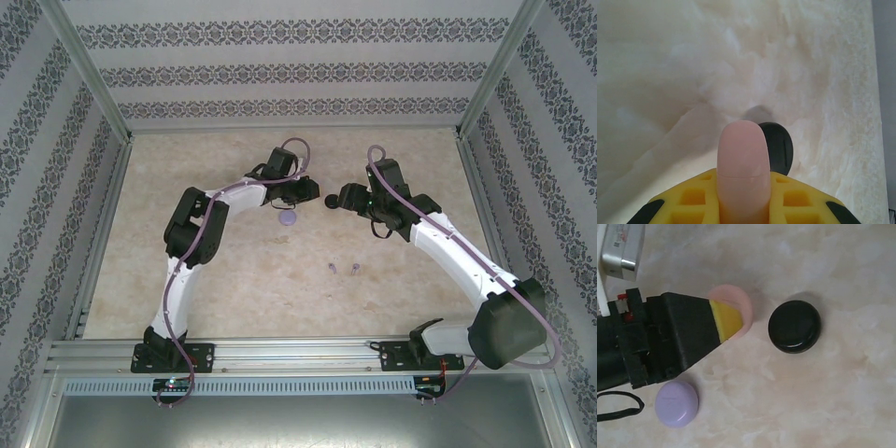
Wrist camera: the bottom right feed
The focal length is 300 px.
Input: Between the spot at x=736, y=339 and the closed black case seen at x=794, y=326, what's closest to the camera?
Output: the closed black case seen at x=794, y=326
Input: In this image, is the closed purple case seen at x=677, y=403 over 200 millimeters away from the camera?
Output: yes
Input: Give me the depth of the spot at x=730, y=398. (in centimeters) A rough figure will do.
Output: roughly 30 centimeters
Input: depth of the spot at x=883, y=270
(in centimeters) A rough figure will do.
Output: roughly 26 centimeters
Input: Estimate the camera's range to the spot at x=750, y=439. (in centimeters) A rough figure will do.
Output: roughly 28 centimeters
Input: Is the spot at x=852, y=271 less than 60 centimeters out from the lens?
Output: yes
